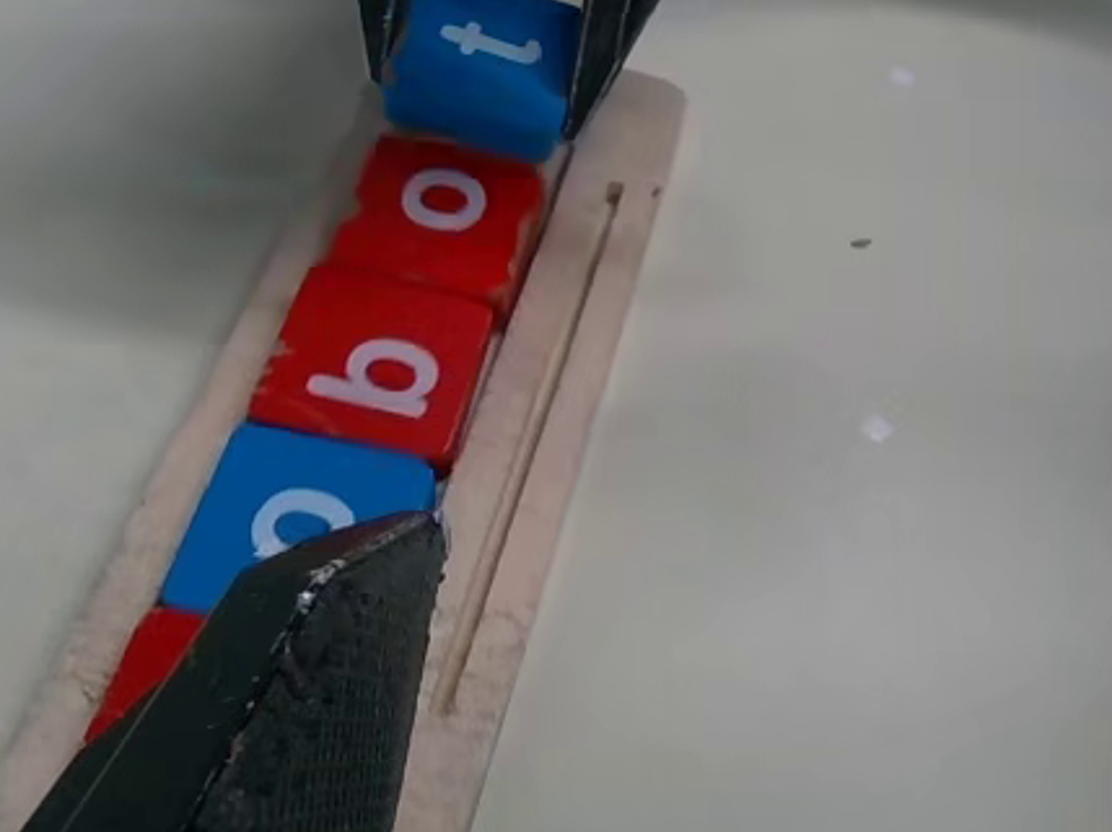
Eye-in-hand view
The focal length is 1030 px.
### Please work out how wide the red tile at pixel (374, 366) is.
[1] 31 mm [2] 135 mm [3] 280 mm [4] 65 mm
1

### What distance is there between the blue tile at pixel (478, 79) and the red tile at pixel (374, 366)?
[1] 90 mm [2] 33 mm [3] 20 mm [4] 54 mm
4

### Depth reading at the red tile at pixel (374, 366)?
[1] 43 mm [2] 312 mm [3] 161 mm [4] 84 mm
3

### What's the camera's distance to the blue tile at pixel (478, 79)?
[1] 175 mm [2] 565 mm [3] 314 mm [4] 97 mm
1

